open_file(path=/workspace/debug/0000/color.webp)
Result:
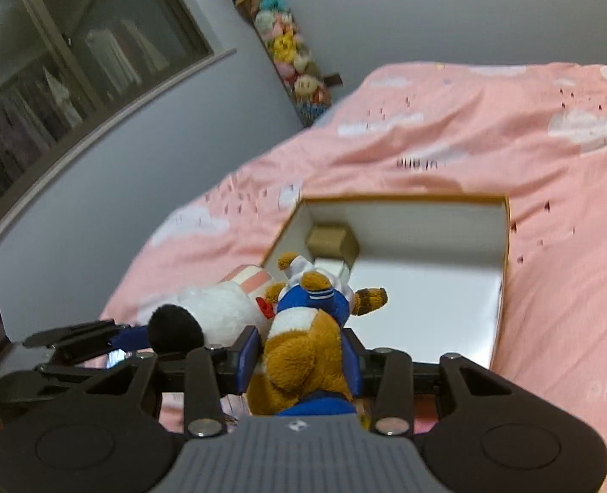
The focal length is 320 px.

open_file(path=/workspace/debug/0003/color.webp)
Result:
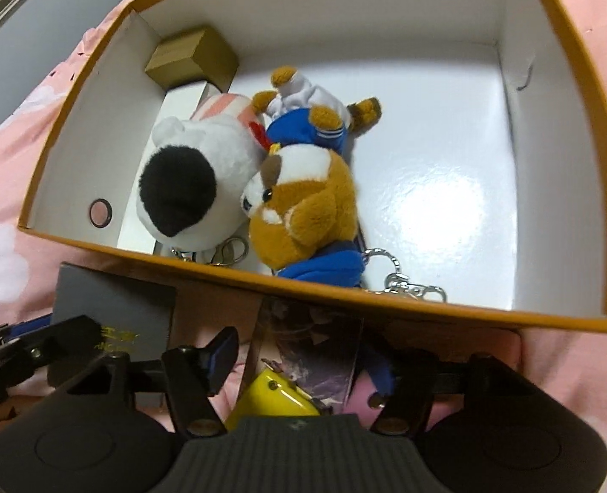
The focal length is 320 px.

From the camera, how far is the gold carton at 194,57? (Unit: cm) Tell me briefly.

The camera is 20.9 cm from the gold carton at 194,57.

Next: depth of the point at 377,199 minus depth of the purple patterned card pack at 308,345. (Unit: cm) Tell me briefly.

The point at 377,199 is 3.1 cm farther back.

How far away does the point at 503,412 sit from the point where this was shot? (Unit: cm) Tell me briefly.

Depth: 5.3 cm.

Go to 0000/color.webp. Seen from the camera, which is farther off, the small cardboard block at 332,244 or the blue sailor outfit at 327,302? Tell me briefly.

I'd go with the small cardboard block.

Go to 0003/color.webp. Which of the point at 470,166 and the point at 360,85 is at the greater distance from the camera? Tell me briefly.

The point at 360,85 is the farther one.

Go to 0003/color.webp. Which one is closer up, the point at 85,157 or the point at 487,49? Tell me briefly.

The point at 487,49 is the nearer one.

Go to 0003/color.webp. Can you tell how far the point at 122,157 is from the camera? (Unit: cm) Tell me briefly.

I'd estimate 22.7 cm.

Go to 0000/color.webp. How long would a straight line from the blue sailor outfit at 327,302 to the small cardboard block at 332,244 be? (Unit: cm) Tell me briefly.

30.9 cm or so.

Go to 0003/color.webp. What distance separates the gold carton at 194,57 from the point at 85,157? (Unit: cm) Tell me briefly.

Roughly 11.5 cm.

